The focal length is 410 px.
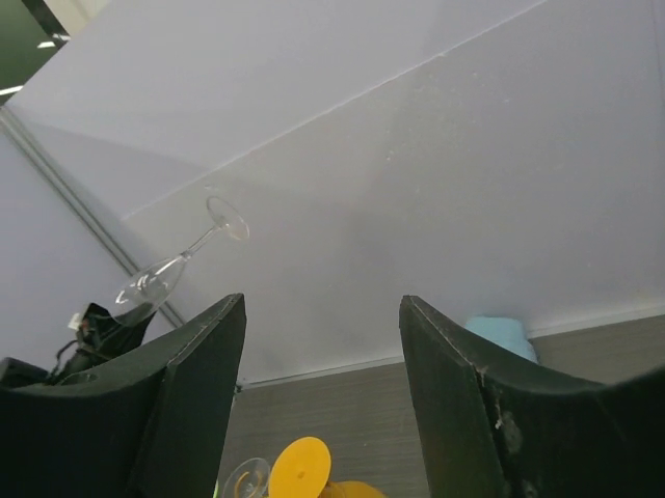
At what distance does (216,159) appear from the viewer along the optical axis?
84.3cm

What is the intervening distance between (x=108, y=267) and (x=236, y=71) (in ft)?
2.013

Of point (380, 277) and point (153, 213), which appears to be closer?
point (380, 277)

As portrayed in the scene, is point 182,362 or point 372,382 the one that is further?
point 372,382

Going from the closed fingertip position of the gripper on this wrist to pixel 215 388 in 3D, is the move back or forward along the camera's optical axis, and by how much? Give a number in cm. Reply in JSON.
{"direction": "back", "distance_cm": 3.7}

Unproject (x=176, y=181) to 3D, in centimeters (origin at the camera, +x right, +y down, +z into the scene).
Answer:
(-33.5, -16.1, 90.3)

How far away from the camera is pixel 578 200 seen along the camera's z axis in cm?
69.5

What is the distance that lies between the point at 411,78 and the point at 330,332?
0.624 m

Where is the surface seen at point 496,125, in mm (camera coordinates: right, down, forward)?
(277, -211, 664)

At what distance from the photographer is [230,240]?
954 millimetres

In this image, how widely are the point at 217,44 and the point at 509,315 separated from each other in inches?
30.76

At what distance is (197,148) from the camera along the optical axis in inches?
33.13

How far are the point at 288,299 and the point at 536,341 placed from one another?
556mm

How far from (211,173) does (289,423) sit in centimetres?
61.3

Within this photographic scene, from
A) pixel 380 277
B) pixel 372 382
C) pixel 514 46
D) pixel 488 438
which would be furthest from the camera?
pixel 372 382

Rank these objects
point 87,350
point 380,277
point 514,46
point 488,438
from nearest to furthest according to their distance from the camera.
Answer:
point 488,438 → point 87,350 → point 514,46 → point 380,277

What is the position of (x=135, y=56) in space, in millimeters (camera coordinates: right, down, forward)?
(-362, -374, 765)

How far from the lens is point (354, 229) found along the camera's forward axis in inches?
33.40

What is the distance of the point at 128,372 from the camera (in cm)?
7.7

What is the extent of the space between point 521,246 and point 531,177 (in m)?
0.138

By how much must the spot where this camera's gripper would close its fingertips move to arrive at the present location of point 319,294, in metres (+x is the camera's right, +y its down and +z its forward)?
(-0.016, 0.078, 0.824)

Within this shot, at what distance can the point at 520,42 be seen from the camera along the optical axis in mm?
594

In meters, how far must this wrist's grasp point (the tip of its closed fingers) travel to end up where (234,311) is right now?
0.032

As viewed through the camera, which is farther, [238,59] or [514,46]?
[238,59]

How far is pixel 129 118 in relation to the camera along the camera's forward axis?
84.5cm

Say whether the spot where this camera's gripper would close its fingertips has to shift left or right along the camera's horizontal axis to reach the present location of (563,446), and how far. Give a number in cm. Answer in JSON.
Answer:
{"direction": "right", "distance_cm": 3.3}

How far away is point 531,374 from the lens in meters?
0.075
